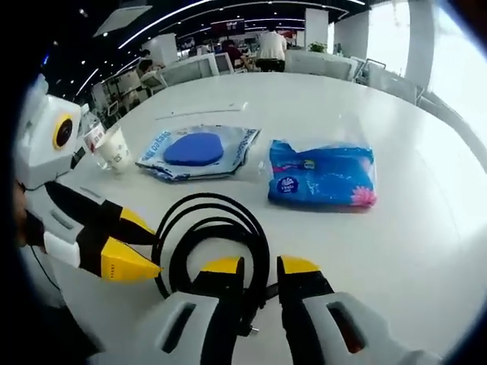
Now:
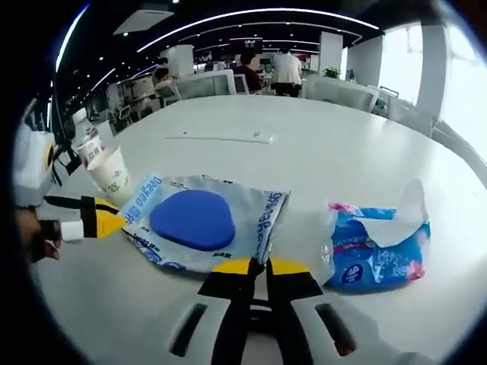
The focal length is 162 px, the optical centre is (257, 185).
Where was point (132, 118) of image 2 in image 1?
[120, 113]
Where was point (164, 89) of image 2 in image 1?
[150, 79]
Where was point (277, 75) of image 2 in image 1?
[260, 53]
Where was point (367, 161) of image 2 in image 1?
[330, 117]
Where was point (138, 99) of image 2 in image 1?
[125, 93]
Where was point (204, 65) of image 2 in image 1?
[188, 50]
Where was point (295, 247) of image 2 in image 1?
[250, 175]
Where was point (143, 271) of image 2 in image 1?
[140, 208]
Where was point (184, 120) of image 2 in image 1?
[171, 103]
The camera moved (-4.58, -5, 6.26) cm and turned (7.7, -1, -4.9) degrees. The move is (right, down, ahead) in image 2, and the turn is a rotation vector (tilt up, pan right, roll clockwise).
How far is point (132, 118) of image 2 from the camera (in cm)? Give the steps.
Same point in image 1: (120, 113)
Lens distortion: too large to triangulate
Estimated depth ≈ 308.6 cm
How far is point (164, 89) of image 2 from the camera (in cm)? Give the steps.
Same point in image 1: (150, 79)
Lens distortion: too large to triangulate
Estimated depth ≈ 208.5 cm
